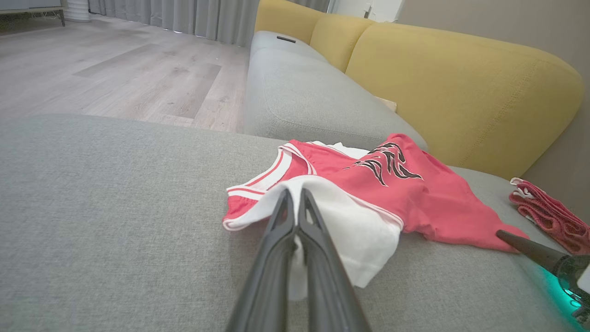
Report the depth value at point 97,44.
Point 97,44 sits about 172.2cm away.

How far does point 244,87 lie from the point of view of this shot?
It's about 174.0cm away.

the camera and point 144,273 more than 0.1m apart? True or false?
true

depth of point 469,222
It's roughly 29.2cm from the lens.

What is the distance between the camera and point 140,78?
I'd say 138.3cm.

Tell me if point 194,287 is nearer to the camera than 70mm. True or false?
false

